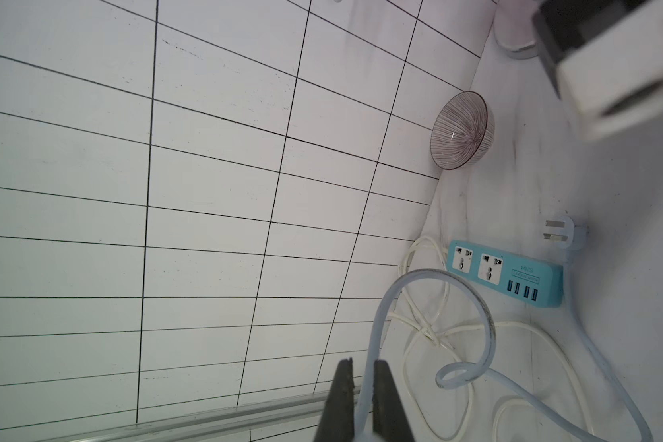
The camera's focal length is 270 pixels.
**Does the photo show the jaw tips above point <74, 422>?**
Yes.

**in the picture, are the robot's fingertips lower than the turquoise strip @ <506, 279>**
Yes.

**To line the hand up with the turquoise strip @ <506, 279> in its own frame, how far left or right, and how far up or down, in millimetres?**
Right by 183 mm; down by 125 mm.

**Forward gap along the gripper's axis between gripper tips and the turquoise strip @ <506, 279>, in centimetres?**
~20.7 cm.

